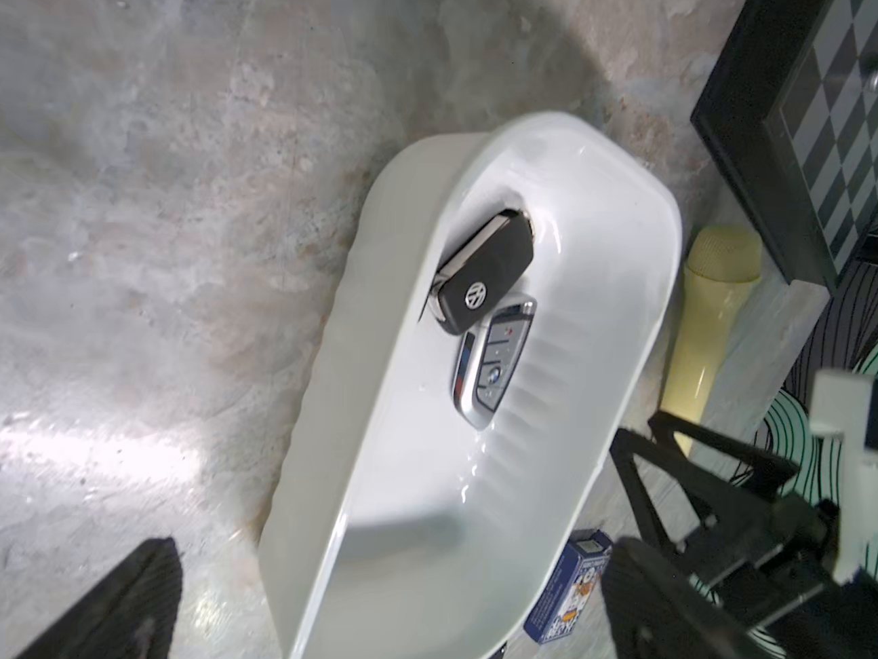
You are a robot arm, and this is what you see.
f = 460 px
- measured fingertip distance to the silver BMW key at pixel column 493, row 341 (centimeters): 15.8
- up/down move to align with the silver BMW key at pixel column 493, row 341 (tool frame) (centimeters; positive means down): 3.9
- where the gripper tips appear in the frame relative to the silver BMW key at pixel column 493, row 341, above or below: below
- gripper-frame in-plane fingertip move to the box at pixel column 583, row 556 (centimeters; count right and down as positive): 17.4, 28.5
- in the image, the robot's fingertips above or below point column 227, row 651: above
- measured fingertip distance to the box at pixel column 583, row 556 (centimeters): 39.0
